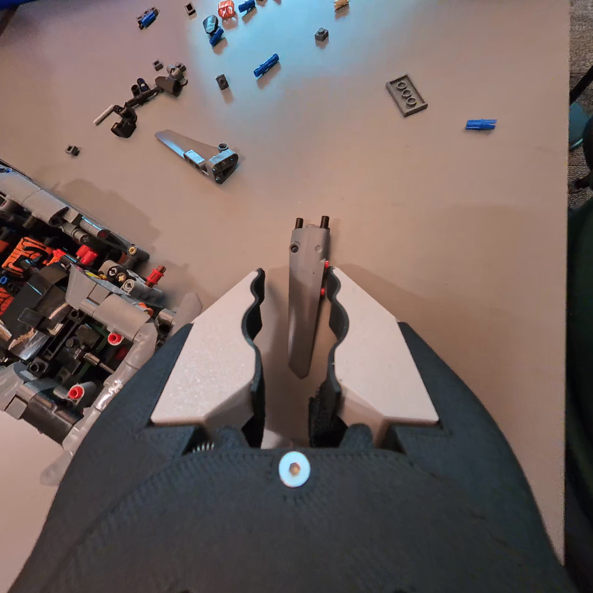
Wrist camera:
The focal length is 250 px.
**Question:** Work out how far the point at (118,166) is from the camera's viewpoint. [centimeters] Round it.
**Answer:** The point at (118,166) sits about 21cm away.

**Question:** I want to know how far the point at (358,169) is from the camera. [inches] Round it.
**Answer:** I'd estimate 7in.

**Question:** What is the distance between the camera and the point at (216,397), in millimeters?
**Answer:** Its depth is about 67mm.

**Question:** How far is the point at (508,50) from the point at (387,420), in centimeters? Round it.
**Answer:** Estimated: 25cm.

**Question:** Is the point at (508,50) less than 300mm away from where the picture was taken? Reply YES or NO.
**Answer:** YES.

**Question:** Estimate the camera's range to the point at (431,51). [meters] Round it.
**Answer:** Estimated at 0.18m.

